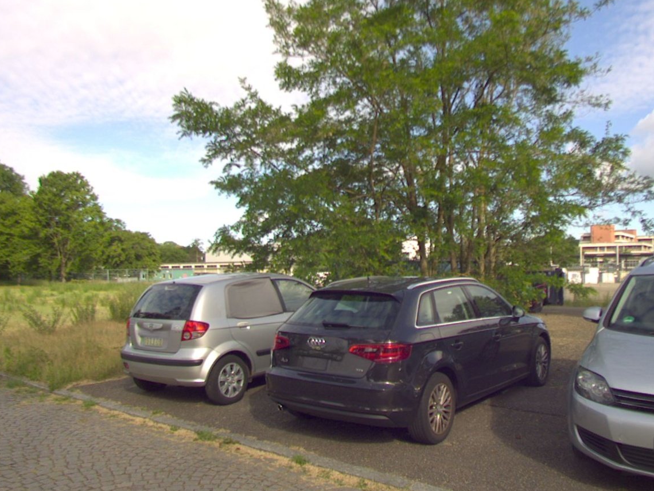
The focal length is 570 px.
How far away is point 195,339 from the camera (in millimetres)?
6400

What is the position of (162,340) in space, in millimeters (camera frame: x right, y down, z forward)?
(-1873, 1052, 6623)

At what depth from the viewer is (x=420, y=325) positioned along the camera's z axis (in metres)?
4.96

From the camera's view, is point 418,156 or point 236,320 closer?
point 236,320

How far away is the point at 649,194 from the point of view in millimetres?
13459

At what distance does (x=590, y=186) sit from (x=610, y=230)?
4.95 ft

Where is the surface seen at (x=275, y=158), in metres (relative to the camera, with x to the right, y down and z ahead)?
(-0.98, -1.62, 11.13)

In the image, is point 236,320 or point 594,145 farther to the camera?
point 594,145

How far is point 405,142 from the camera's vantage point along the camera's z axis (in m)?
10.2

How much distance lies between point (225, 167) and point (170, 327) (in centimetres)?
560

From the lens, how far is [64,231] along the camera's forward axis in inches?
2246

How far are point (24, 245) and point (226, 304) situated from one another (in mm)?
59678

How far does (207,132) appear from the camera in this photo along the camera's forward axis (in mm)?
10835

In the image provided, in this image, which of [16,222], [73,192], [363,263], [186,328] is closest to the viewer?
[186,328]

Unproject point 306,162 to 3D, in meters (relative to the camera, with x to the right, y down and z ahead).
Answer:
(-0.40, -1.58, 11.30)

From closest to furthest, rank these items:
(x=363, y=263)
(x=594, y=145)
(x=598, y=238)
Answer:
(x=363, y=263) < (x=598, y=238) < (x=594, y=145)

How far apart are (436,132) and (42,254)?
53091mm

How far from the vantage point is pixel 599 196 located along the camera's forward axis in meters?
14.7

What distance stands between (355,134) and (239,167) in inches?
98.2

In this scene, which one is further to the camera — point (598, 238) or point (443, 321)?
point (598, 238)

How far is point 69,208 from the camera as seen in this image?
56612 millimetres

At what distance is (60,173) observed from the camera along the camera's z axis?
194ft

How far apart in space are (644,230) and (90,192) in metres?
56.4
